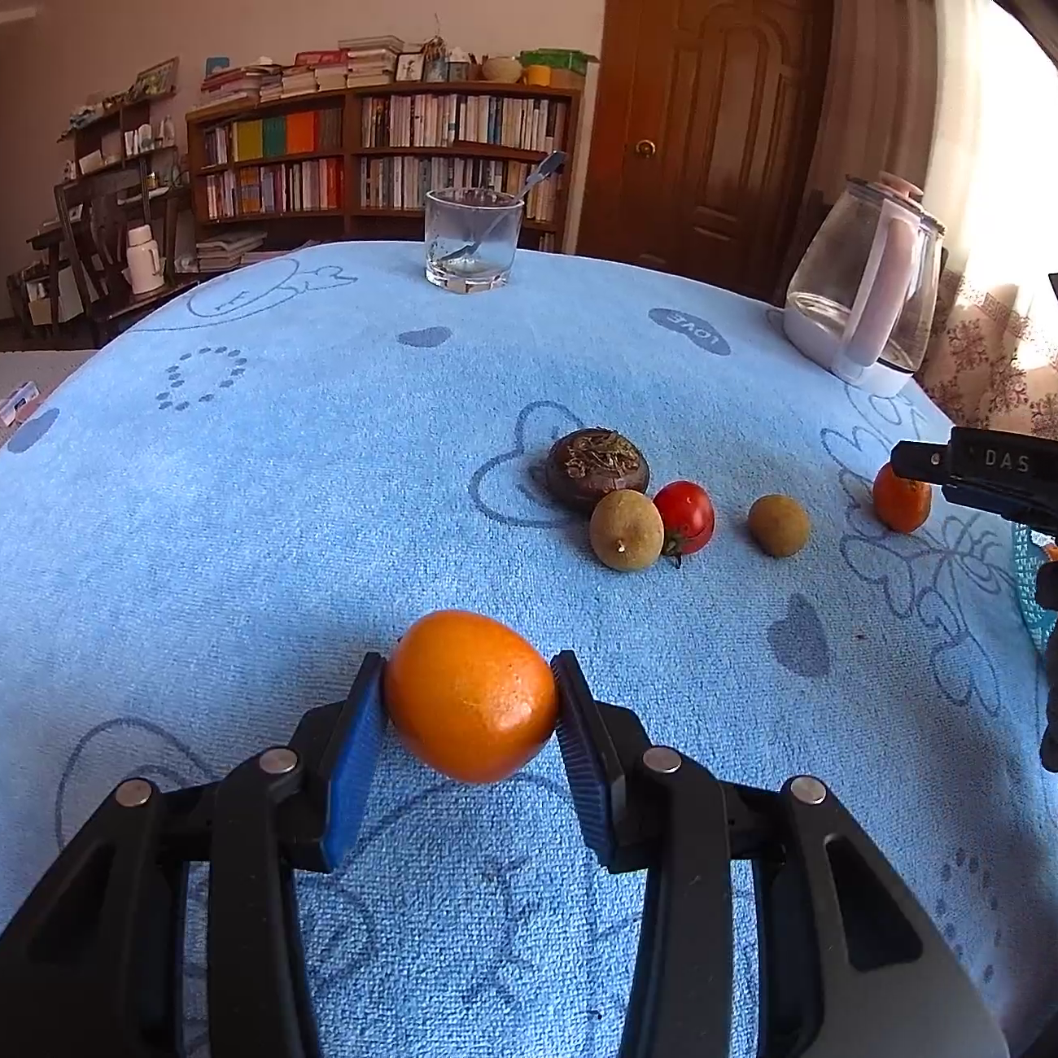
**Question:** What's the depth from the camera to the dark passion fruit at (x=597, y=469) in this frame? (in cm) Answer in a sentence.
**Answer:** The dark passion fruit at (x=597, y=469) lies at roughly 18.4 cm from the camera.

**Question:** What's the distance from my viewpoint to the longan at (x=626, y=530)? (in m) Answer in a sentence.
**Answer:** The camera is separated from the longan at (x=626, y=530) by 0.162 m.

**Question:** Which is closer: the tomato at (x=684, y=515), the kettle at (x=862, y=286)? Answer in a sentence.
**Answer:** Depth-wise, of the tomato at (x=684, y=515) and the kettle at (x=862, y=286), the nearer is the tomato.

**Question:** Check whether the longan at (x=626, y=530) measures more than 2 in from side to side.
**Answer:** no

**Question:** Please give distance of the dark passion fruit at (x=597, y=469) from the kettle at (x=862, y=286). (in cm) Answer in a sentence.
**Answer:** From the dark passion fruit at (x=597, y=469) to the kettle at (x=862, y=286) it is 32.5 cm.

